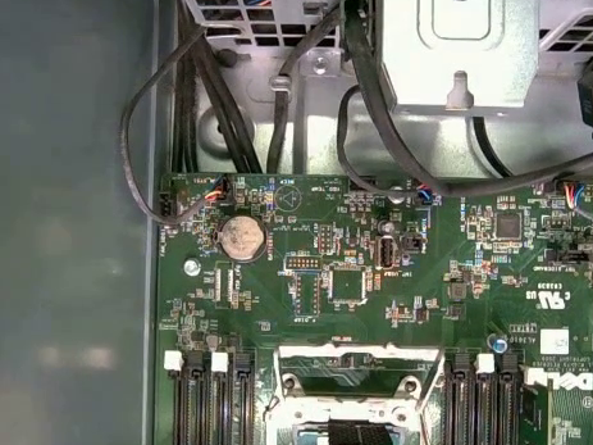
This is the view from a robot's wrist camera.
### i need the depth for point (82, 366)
17.1 centimetres

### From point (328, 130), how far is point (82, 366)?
15.2 centimetres

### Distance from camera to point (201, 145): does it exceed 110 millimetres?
yes

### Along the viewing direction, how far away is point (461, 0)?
15.7 centimetres

